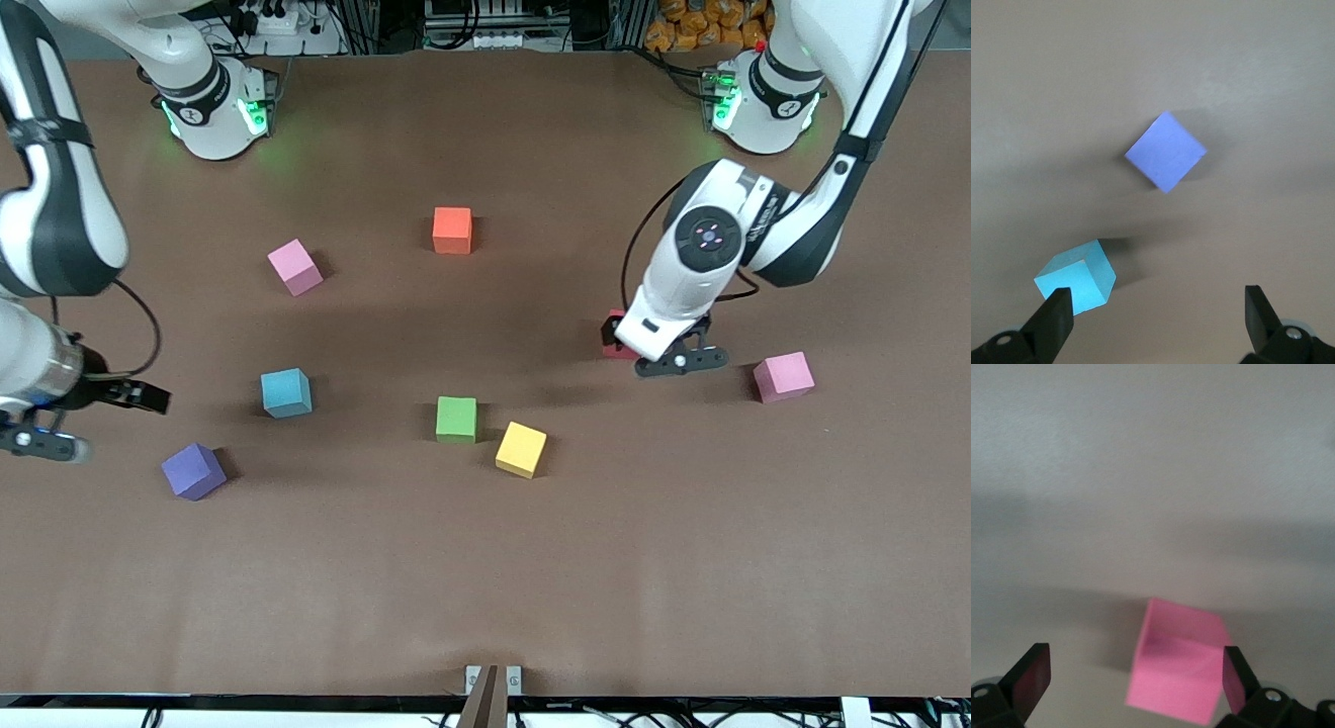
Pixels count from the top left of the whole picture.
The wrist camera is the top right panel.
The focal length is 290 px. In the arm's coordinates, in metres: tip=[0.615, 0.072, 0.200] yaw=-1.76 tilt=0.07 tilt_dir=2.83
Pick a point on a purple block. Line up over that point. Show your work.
Purple block: at (1166, 151)
Where the gripper would land: (1170, 201)
Error right in the picture ≈ -0.001 m
Error up in the picture ≈ 0.065 m
Picture right, in the arm's axes = (cos(yaw), sin(yaw)) = (cos(-1.76), sin(-1.76)) = (-0.188, -0.982)
Picture up, in the arm's axes = (-sin(yaw), cos(yaw)) = (0.982, -0.188)
Move = error right × picture right + error up × picture up = -0.001 × (-0.188, -0.982) + 0.065 × (0.982, -0.188) = (0.064, -0.011) m
New position = tip + move = (0.615, 0.072) + (0.064, -0.011) = (0.679, 0.061) m
Length of the move = √(0.064² + (-0.011)²) = 0.065 m
Lined up before the move (within 0.02 m)? 0.065 ≥ 0.02, so no
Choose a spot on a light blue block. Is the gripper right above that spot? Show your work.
Light blue block: at (1079, 277)
Where the gripper would land: (1170, 201)
Error right in the picture ≈ -0.097 m
Error up in the picture ≈ -0.067 m
Picture right, in the arm's axes = (cos(yaw), sin(yaw)) = (cos(-1.76), sin(-1.76)) = (-0.188, -0.982)
Picture up, in the arm's axes = (-sin(yaw), cos(yaw)) = (0.982, -0.188)
Move = error right × picture right + error up × picture up = -0.097 × (-0.188, -0.982) + (-0.067) × (0.982, -0.188) = (-0.048, 0.108) m
New position = tip + move = (0.615, 0.072) + (-0.048, 0.108) = (0.567, 0.180) m
Length of the move = √((-0.048)² + 0.108²) = 0.118 m
Lined up (within 0.02 m)? 0.118 ≥ 0.02, so no
